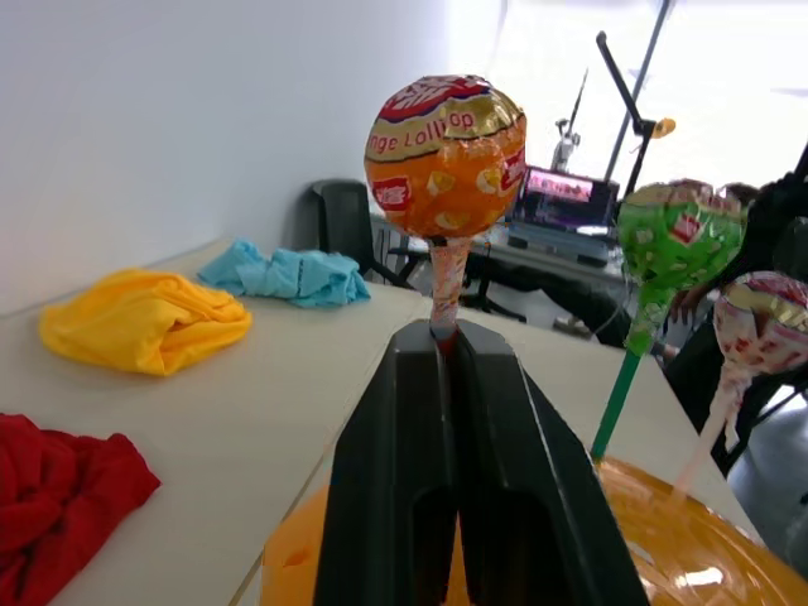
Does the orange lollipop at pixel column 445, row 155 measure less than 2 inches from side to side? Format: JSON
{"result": true}
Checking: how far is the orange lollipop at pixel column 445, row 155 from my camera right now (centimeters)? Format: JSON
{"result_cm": 9.1}
